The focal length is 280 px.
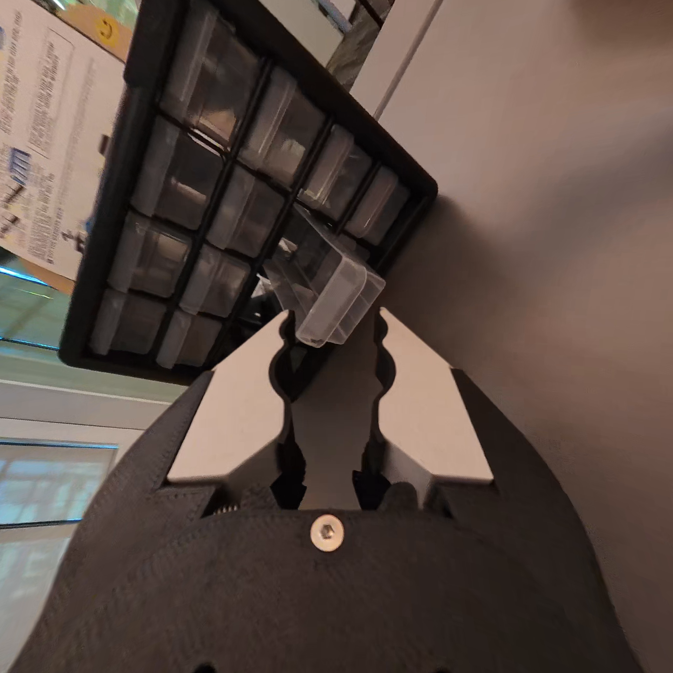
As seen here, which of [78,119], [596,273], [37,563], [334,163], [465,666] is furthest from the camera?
[37,563]

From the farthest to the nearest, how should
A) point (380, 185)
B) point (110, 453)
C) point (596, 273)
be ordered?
1. point (110, 453)
2. point (380, 185)
3. point (596, 273)

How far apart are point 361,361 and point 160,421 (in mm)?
203

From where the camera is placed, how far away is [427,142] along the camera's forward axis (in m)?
0.282

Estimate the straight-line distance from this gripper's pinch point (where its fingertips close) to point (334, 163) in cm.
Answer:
12.0

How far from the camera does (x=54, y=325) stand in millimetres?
3763

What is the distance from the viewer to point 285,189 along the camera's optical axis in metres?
0.209

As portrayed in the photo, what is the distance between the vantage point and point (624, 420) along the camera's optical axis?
0.393 feet

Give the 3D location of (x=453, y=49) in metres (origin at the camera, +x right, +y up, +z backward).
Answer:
(0.121, 0.299, -0.294)

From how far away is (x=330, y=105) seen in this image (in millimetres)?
180

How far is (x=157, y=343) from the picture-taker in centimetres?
24.1

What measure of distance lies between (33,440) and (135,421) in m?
0.747

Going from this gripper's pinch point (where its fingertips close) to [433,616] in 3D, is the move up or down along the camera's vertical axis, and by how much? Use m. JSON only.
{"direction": "down", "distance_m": 0.055}

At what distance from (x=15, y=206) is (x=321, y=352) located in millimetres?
449

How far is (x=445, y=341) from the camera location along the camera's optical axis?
0.656ft

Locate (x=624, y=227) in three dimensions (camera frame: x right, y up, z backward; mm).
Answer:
(141, 54, -139)

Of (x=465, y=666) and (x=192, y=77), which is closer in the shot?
(x=465, y=666)

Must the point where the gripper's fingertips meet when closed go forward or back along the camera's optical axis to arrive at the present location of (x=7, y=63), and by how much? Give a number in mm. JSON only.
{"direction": "forward", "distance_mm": 163}

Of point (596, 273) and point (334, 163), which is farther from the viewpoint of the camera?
point (334, 163)

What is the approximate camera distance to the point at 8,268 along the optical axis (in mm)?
4107

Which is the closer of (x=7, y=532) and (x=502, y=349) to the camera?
(x=502, y=349)

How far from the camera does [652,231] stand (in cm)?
13.0

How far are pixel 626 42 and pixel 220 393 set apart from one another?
0.285 m

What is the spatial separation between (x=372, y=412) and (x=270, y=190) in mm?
189

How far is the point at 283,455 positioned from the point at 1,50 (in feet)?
1.810

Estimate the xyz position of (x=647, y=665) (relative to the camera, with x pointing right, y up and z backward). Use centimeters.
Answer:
(10.8, -11.4, -9.8)

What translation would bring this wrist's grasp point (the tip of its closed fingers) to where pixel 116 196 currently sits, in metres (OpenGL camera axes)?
(-0.131, 0.069, -0.016)
